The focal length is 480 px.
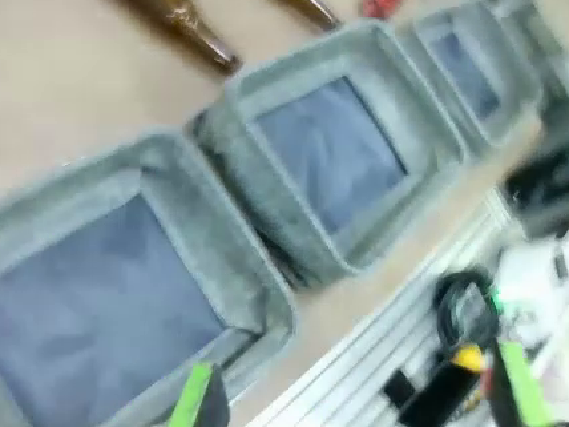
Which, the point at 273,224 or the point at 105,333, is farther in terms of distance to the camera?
the point at 273,224

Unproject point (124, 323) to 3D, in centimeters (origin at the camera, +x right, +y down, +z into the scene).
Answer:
(-14.4, 9.8, 40.9)

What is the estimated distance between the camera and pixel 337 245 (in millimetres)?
547

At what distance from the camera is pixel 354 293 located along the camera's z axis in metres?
0.548

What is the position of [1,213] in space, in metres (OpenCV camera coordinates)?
(-0.219, -0.002, 0.331)

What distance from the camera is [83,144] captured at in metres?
0.442

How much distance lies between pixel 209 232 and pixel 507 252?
27.29 inches

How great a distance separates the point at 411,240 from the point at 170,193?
1.068ft

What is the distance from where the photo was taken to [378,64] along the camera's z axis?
2.029 feet

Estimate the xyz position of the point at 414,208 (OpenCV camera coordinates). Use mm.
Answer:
(149, -7, 540)

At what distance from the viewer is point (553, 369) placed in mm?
848

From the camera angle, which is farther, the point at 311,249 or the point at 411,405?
the point at 411,405

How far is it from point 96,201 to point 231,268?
143mm

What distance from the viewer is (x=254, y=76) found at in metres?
0.460

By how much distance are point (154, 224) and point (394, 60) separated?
0.369 metres

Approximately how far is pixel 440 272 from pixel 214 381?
771mm

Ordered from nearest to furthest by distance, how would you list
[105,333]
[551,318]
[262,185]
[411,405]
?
[105,333] → [262,185] → [411,405] → [551,318]

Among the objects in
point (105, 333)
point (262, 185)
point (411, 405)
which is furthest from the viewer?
point (411, 405)

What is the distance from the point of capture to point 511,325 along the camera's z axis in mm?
856

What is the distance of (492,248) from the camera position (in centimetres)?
92.9

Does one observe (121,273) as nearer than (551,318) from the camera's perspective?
Yes

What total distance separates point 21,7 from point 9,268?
290mm

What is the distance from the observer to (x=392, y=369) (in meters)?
0.726
